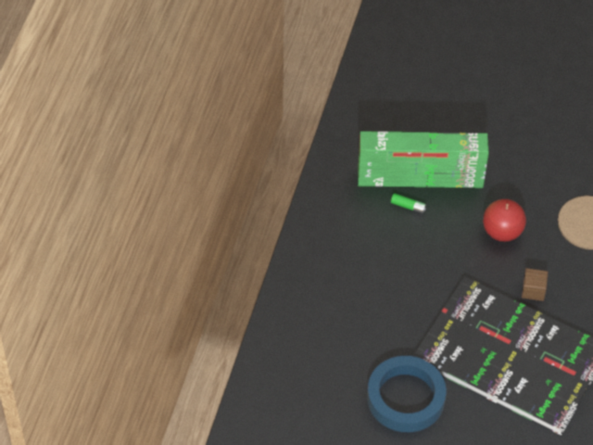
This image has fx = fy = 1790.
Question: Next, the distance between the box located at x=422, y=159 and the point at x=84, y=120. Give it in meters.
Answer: 0.55

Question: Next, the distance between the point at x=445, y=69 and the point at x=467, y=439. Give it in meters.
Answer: 0.66

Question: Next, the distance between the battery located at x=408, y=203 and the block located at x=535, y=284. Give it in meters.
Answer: 0.23

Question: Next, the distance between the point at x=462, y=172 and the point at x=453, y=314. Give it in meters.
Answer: 0.24

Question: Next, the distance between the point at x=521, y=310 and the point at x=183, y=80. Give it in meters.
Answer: 0.66

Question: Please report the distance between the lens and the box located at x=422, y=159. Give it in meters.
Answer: 2.62

